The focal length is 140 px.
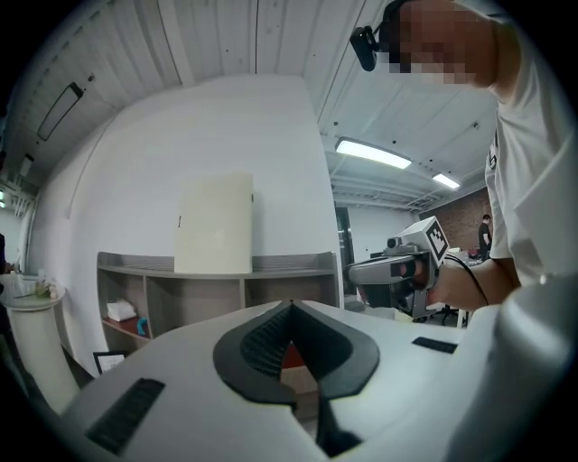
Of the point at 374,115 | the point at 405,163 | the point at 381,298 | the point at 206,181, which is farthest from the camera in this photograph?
the point at 405,163

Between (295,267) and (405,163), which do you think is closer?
(295,267)

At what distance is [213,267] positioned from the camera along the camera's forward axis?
1.130 ft

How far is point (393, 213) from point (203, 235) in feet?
16.866

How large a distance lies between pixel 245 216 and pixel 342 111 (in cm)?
179.2

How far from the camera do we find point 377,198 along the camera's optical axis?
11.184ft

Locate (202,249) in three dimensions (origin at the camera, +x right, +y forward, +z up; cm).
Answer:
(-25.1, 35.3, -5.6)

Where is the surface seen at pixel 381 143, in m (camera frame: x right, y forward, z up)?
(1.440, 1.690, 1.357)

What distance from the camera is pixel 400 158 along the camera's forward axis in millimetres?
1400

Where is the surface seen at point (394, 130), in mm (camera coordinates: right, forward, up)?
(1489, 1395, 1427)

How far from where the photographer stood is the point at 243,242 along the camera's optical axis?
0.370m

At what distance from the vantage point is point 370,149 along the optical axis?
1.319 meters

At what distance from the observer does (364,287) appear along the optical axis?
20.4 cm

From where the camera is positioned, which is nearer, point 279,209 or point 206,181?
point 206,181

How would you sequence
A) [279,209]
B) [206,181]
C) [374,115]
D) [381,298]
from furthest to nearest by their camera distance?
[374,115] > [279,209] > [206,181] > [381,298]

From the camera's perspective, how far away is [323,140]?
1.644 m

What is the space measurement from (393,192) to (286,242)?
144.32 inches

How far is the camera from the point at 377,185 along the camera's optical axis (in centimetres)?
264.8

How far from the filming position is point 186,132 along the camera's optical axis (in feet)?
1.827

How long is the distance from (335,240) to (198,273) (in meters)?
0.488

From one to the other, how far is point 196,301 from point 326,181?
721 millimetres

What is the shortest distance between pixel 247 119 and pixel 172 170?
0.482 m
